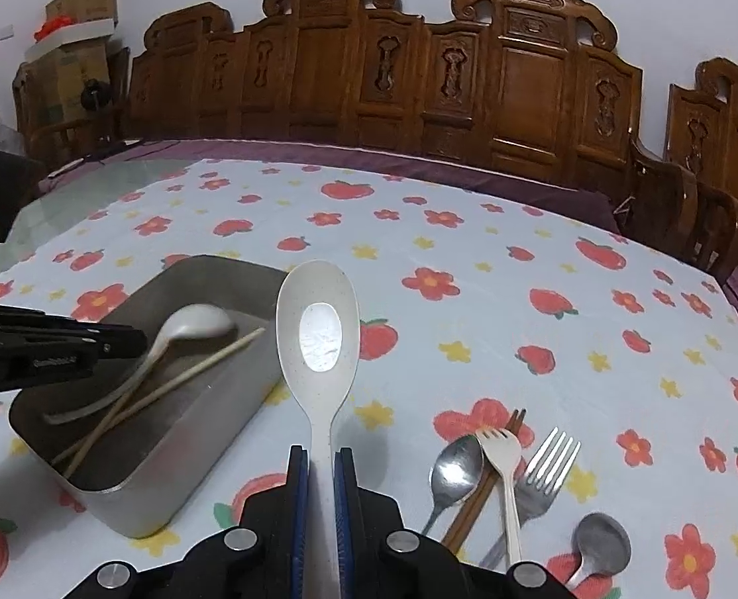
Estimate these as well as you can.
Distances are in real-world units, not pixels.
The distance separating the point at x=4, y=468 and the point at x=28, y=168 is roughly 8.8 inches.
The depth at the point at x=527, y=333 is 13.6 inches.
The 3D distance between the point at x=504, y=582 and the point at x=207, y=319 comes to 11.4 inches.
From the viewpoint of this photo, the point at x=122, y=468 is 8.2 inches away.
Between the point at x=207, y=319 and the point at x=28, y=168, the nearer to the camera turns out to be the point at x=28, y=168.
The point at x=504, y=582 lies at roughly 2.5 inches from the camera.
The camera sees the point at x=306, y=136 at a depth of 54.1 inches.
